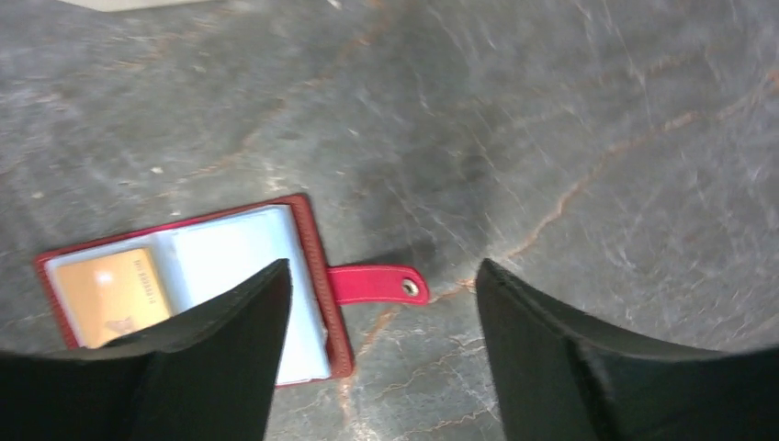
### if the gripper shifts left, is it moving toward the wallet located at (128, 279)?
Yep.

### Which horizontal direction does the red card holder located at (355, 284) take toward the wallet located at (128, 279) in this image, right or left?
Left.

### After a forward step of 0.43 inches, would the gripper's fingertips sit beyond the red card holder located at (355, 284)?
Nope.

